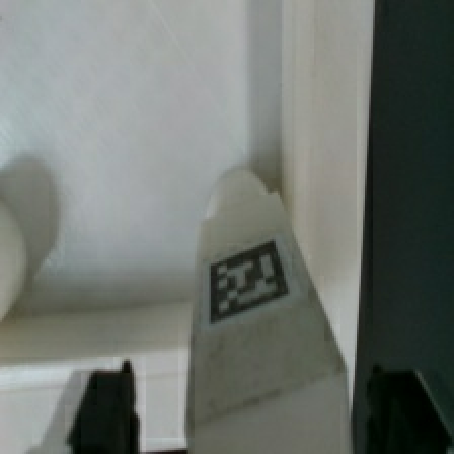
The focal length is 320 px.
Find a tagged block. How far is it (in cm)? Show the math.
Location: (254, 305)
Opposite edges: (193, 323), (327, 323)
Size in the image = 327 - 193 = 134 px
True size ≈ 3.2 cm
Distance = focal length · true size / size in the image = 320 · 3.2 / 134 = 7.6 cm
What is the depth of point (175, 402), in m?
0.135
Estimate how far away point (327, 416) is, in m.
0.061
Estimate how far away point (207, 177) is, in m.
0.145
